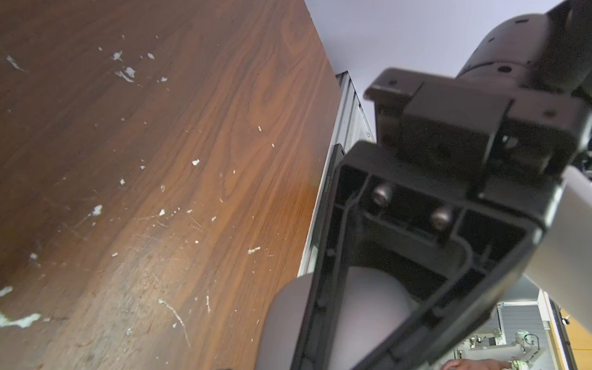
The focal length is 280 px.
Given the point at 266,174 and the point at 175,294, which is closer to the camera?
the point at 175,294

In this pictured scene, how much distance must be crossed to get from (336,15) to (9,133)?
1.728 ft

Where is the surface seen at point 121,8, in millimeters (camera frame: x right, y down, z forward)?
(-125, -120, 239)

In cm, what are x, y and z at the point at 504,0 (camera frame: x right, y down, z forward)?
(34.9, -28.8, 45.4)

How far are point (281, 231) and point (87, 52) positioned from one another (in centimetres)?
20.4

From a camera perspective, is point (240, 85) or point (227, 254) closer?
point (227, 254)

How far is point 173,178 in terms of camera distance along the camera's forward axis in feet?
0.76

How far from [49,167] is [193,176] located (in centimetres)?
8.8

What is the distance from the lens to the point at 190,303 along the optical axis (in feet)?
0.68

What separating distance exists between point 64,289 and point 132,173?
0.08 m

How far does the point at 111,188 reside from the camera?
193mm

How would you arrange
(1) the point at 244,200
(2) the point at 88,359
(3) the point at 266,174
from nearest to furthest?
(2) the point at 88,359, (1) the point at 244,200, (3) the point at 266,174

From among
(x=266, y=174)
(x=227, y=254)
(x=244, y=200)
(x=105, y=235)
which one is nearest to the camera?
(x=105, y=235)

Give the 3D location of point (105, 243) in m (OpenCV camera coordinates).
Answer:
(-0.112, 0.034, 0.179)

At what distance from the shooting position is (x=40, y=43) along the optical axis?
19.1 cm

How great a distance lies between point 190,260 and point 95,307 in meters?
0.06

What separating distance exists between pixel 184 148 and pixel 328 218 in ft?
0.58

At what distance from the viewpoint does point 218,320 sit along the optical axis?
0.22 meters

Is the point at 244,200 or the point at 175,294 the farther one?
the point at 244,200

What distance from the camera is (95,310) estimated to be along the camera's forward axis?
164 mm

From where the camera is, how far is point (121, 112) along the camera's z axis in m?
0.22

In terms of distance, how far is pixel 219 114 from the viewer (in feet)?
0.95

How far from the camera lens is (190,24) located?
290 mm
